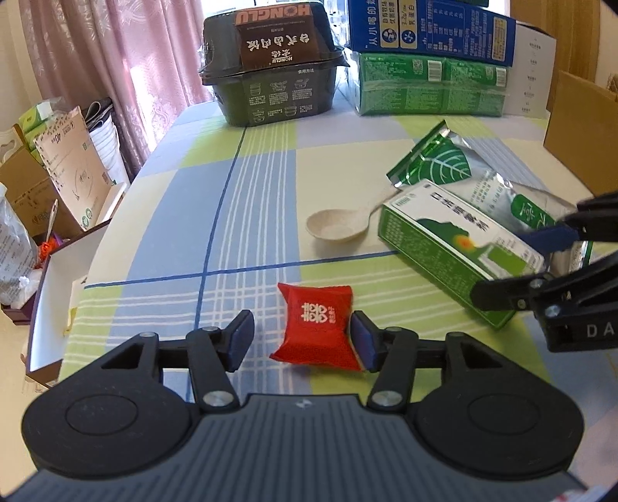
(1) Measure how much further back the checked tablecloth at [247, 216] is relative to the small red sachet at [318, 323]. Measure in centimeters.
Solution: About 10.0 centimetres.
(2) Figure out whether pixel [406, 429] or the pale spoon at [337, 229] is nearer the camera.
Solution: Pixel [406, 429].
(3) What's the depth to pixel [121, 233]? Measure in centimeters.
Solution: About 25.0 centimetres.
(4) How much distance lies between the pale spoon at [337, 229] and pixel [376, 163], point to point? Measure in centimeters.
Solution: About 11.2 centimetres.
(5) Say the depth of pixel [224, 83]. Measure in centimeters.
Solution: About 31.7 centimetres.
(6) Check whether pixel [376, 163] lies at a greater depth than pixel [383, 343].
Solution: Yes.
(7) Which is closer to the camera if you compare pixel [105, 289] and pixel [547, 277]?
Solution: Pixel [547, 277].
